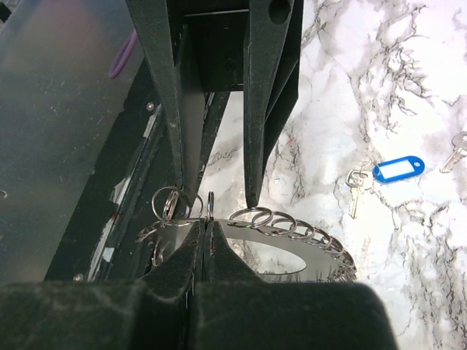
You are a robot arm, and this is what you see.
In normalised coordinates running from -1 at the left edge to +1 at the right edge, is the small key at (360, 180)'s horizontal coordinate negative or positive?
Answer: positive
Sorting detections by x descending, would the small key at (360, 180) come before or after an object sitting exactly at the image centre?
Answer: before
